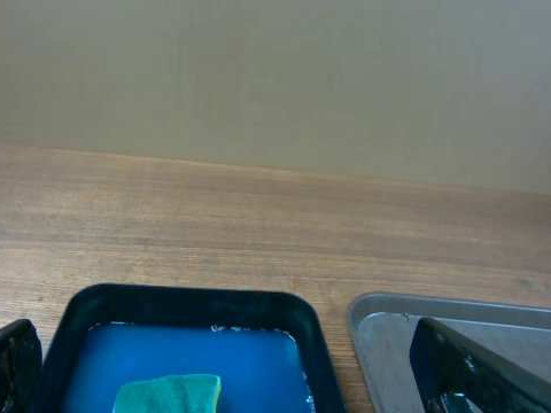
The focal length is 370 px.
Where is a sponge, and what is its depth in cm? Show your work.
Location: (169, 394)
Edges: (117, 393), (219, 393)
Size in pixels = 219 - 117 = 102 px
Real size ≈ 6.3 cm
Distance = focal length · real size / size in pixels = 370 · 6.3 / 102 = 22.9 cm
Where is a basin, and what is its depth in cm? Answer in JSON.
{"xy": [192, 304], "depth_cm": 29.7}
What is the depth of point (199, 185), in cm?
54.0
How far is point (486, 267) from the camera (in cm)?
43.4
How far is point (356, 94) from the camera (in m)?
0.56
